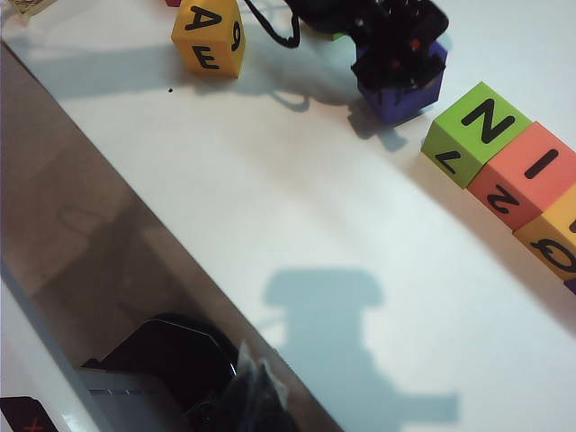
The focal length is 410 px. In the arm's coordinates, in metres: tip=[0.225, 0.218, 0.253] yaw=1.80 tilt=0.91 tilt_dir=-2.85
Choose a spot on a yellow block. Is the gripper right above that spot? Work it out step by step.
Yellow block: pixel (209, 31)
Where the gripper would land: (309, 370)
Offset right in the picture ~ -0.086 m
Offset up in the picture ~ 0.278 m
Picture right, in the arm's axes = (cos(yaw), sin(yaw)) = (cos(1.80), sin(1.80)) = (-0.227, 0.974)
Picture up, in the arm's axes = (-sin(yaw), cos(yaw)) = (-0.974, -0.227)
Move = offset right * picture right + offset up * picture up = -0.086 * (-0.227, 0.974) + 0.278 * (-0.974, -0.227) = (-0.251, -0.147) m
Goal = tip + move = (0.225, 0.218) + (-0.251, -0.147) = (-0.026, 0.071) m
Length of the move = sqrt((-0.251)**2 + (-0.147)**2) = 0.291 m
Lined up (within 0.02 m)? 0.291 >= 0.02, so no
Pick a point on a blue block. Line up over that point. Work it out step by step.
Blue block: pixel (394, 105)
Where the gripper would land: (309, 370)
Offset right in the picture ~ 0.072 m
Offset up in the picture ~ 0.206 m
Picture right, in the arm's axes = (cos(yaw), sin(yaw)) = (cos(1.80), sin(1.80)) = (-0.227, 0.974)
Picture up, in the arm's axes = (-sin(yaw), cos(yaw)) = (-0.974, -0.227)
Move = offset right * picture right + offset up * picture up = 0.072 * (-0.227, 0.974) + 0.206 * (-0.974, -0.227) = (-0.217, 0.023) m
Goal = tip + move = (0.225, 0.218) + (-0.217, 0.023) = (0.008, 0.241) m
Length of the move = sqrt((-0.217)**2 + 0.023**2) = 0.218 m
Lined up before the move (within 0.02 m)? 0.218 >= 0.02, so no
